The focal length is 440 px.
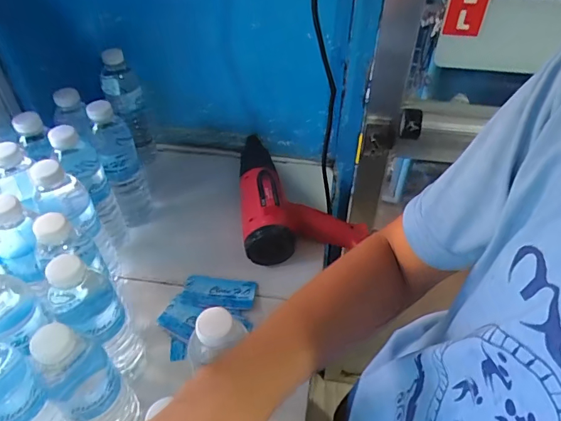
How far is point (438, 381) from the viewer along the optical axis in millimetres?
322

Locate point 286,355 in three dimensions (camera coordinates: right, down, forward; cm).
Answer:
(0.4, 9.6, 28.8)

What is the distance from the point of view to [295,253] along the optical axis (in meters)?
0.664

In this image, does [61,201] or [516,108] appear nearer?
[516,108]

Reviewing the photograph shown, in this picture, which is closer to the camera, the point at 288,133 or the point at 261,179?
the point at 261,179

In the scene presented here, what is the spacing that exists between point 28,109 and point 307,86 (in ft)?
1.911

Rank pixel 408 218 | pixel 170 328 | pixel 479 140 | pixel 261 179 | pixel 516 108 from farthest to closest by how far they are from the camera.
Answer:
pixel 261 179 → pixel 170 328 → pixel 408 218 → pixel 479 140 → pixel 516 108

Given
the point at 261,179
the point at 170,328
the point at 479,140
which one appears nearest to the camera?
the point at 479,140

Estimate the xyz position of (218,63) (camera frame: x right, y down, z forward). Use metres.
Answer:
(-0.116, -0.273, 0.816)

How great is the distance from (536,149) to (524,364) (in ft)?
0.404

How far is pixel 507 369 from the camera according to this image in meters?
0.244

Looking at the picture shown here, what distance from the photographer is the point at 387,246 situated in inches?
15.01

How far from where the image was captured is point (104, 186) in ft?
1.986

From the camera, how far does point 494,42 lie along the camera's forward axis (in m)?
0.599

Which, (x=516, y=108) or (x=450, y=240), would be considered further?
(x=450, y=240)

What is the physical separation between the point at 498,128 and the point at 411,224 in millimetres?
97

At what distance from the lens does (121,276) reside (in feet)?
2.129

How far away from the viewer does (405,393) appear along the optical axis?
0.363 metres

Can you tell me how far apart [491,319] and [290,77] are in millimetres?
741

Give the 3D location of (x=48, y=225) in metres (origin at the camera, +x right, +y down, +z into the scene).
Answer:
(-0.229, 0.015, 0.436)

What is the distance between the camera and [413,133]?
24.55 inches

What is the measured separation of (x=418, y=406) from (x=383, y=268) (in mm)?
111

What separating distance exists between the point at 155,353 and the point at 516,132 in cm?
48.8
